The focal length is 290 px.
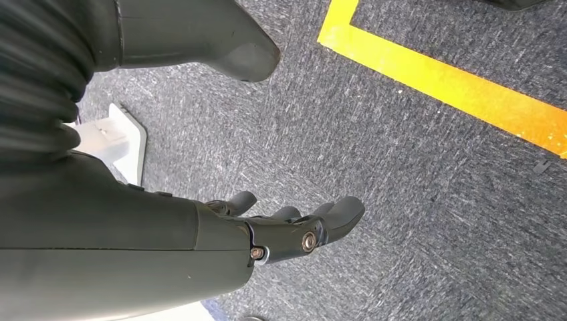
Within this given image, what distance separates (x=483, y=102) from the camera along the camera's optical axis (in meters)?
0.49

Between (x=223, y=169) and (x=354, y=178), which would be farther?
(x=223, y=169)

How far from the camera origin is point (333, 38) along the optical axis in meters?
0.62

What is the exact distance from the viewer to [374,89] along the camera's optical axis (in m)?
0.59

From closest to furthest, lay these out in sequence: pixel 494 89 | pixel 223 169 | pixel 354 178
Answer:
pixel 494 89 < pixel 354 178 < pixel 223 169

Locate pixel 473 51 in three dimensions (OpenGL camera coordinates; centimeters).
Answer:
(32.5, 19.2, -48.6)

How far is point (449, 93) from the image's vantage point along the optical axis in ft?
1.70

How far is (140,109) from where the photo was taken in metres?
1.12

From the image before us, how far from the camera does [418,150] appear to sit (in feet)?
1.87

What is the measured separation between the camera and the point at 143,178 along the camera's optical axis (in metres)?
1.21

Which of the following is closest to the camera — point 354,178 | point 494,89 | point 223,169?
point 494,89

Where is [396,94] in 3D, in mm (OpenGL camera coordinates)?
(227, 139, -571)

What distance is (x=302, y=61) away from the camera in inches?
26.59

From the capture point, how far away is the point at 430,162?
22.22 inches

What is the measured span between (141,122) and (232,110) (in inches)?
19.83

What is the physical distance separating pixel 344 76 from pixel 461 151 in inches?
10.84

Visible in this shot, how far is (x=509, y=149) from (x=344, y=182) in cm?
31.9

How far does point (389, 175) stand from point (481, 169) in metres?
0.16

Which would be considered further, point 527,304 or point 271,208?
point 271,208

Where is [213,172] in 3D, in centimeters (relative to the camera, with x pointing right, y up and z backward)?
(-22.6, -2.8, -94.5)

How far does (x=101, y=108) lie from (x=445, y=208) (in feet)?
4.61

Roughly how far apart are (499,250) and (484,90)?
295 millimetres

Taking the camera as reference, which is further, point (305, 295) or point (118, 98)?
point (118, 98)
